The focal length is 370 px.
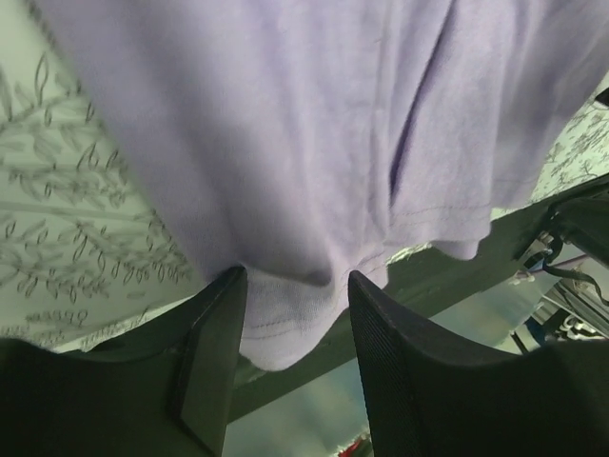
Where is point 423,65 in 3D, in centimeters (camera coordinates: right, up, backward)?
(4.1, 5.4, -12.1)

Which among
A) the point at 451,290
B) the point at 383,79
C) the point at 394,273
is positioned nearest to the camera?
the point at 383,79

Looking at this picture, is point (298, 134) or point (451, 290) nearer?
point (298, 134)

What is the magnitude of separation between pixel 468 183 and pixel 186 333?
0.139 metres

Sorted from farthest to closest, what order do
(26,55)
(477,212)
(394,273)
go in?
(394,273), (477,212), (26,55)

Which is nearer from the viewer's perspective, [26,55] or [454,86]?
[26,55]

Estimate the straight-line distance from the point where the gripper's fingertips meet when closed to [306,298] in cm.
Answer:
1.5

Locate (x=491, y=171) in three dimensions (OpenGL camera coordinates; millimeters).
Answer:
(88, 27, -167)

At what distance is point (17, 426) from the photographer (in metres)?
0.035

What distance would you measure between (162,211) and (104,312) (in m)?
0.047

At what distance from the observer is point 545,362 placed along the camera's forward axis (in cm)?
3.4

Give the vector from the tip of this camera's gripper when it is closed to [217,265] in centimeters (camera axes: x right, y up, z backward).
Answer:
(-2.7, 0.6, 1.7)

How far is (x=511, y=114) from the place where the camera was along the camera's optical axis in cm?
16.9

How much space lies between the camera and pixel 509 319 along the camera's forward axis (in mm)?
651

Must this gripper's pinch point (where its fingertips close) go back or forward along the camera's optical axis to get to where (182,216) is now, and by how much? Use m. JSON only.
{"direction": "back", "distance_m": 0.038}

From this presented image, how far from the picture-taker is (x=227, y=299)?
11.5 cm

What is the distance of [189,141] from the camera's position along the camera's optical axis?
0.318 feet

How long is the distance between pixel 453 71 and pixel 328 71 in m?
0.051

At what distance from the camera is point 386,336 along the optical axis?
83 millimetres

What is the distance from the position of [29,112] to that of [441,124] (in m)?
0.129

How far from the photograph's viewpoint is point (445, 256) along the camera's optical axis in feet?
0.884

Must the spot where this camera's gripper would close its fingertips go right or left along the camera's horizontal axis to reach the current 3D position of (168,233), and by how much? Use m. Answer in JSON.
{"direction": "left", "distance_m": 0.039}

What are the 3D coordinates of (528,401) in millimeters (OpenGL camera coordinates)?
(23, -17, -37)

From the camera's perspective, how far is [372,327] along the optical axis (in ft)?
0.311

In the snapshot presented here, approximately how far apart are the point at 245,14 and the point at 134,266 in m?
0.081

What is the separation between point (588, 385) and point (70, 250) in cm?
11.5

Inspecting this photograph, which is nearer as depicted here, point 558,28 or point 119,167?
point 119,167
